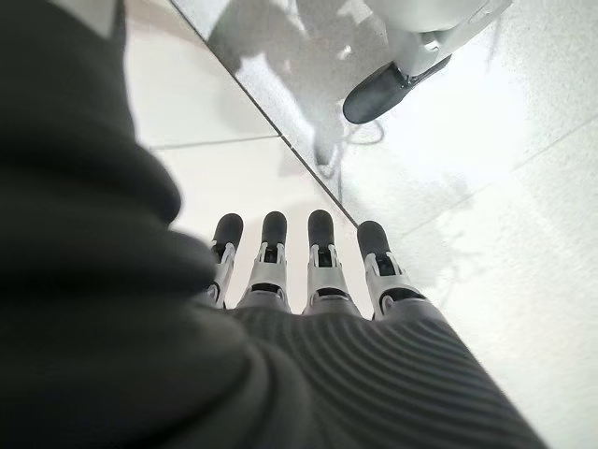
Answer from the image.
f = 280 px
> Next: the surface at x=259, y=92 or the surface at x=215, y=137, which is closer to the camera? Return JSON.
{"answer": "surface at x=215, y=137"}
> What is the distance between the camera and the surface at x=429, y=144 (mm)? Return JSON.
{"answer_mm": 497}
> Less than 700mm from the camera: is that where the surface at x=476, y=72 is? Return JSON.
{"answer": true}
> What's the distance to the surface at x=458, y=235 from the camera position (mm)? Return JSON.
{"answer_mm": 517}
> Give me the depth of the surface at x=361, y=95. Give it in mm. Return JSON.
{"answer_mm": 467}
